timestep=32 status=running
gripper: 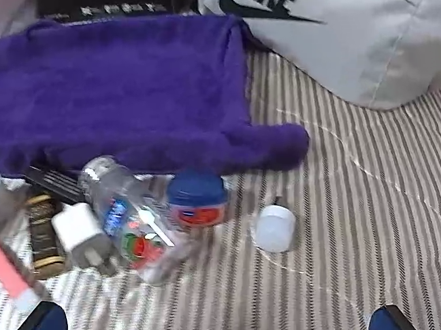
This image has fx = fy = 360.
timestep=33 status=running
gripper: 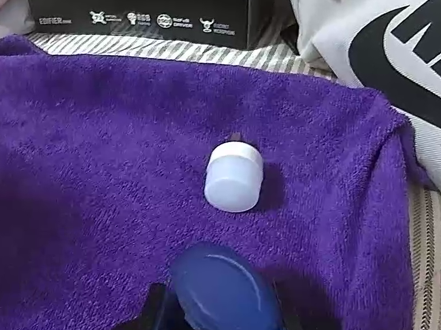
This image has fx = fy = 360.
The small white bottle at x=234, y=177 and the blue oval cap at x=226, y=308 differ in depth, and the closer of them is the blue oval cap.
